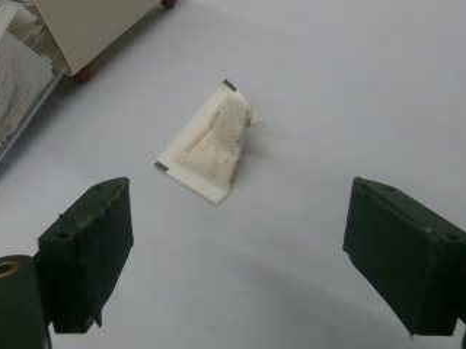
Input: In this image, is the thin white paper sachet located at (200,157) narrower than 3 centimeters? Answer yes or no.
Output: no
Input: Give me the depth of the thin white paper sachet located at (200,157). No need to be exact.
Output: 18 centimeters
